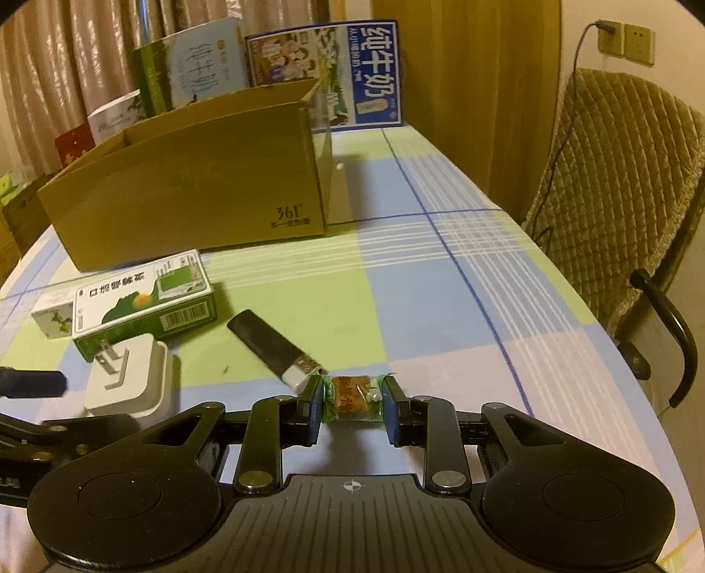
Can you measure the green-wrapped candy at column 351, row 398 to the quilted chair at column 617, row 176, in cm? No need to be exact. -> 70 centimeters
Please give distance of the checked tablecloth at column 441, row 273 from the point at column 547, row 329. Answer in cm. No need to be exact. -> I'd say 10 centimeters.
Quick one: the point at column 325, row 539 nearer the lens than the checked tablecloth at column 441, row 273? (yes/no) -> Yes
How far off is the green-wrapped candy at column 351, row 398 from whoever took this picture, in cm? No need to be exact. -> 13 centimeters or so.
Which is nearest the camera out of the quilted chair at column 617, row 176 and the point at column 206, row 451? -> The point at column 206, row 451.
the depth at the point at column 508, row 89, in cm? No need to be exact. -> 62 centimeters or so.
